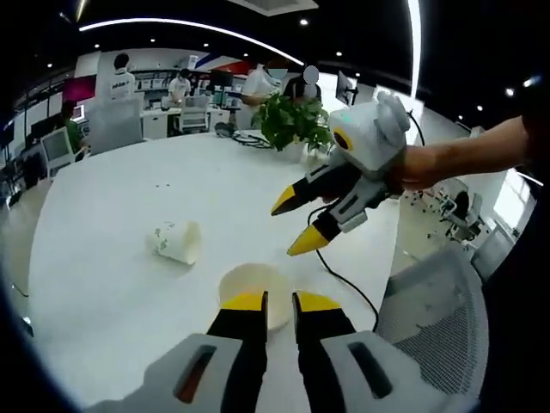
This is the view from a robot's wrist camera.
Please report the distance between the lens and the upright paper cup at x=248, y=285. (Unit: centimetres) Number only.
16.6
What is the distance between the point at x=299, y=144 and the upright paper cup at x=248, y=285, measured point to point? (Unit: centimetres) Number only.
75.2
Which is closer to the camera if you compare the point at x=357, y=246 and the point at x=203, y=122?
point at x=357, y=246
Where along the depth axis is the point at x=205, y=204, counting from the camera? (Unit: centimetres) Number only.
43.1
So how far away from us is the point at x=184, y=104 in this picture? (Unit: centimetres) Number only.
228.8
